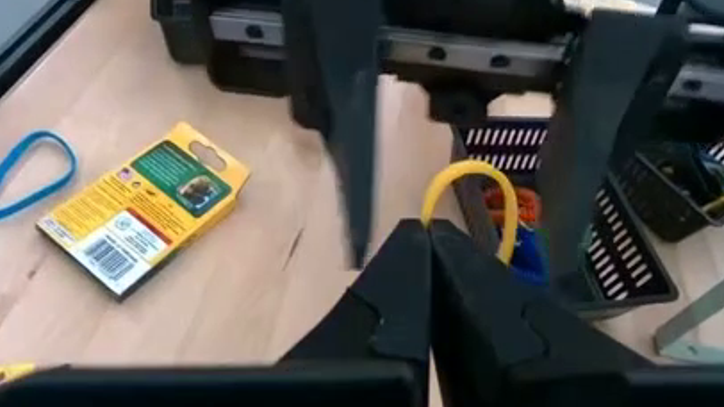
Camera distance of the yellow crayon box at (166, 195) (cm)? 37.0
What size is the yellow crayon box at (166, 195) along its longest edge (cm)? 11.2
